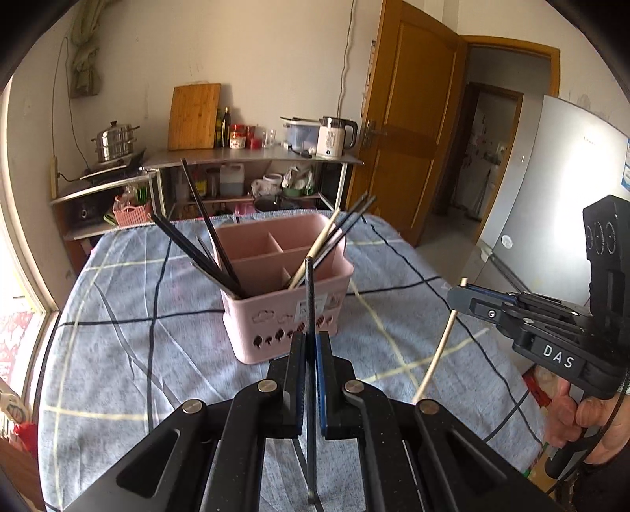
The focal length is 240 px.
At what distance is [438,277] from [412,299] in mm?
113

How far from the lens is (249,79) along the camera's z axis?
110.5 centimetres

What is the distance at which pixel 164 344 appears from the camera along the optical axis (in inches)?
10.80

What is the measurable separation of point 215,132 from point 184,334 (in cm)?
139.7

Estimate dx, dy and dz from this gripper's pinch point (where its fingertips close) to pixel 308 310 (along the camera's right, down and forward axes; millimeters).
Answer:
(-2, -15, 9)

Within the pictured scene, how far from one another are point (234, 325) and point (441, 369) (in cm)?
29.0

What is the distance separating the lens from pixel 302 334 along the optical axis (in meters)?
0.119

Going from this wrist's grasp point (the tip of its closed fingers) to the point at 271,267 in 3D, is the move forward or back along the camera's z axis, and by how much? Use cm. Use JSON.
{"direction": "forward", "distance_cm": 13.7}

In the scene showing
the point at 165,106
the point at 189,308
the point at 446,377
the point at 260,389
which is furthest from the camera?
the point at 165,106

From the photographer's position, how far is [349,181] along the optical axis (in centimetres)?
146.6

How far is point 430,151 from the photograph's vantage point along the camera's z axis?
1444 mm

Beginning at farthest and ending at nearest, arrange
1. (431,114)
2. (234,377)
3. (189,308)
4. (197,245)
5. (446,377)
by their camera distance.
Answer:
(431,114) → (197,245) → (189,308) → (446,377) → (234,377)

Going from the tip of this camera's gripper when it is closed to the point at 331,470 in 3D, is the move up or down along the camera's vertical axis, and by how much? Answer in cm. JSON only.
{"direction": "down", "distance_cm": 16.6}

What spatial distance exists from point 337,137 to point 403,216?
903 millimetres

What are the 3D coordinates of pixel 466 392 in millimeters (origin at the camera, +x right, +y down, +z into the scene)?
(223, 169, 268)

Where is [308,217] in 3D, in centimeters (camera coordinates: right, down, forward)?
(-0.4, -7.6, 31.0)

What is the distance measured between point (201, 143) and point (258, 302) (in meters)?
1.439

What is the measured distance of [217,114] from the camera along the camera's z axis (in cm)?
117.1

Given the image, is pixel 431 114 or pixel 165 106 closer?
pixel 165 106

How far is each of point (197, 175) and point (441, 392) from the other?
1567 mm

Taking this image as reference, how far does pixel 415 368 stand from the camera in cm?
29.8

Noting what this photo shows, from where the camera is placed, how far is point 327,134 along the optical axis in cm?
111.8

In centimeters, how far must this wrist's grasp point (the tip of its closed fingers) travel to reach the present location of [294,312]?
13.8

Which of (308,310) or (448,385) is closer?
(308,310)

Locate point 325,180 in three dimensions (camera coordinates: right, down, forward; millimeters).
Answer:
(92, -656, 1580)

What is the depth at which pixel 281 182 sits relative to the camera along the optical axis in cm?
151.5

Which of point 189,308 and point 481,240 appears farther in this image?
point 481,240
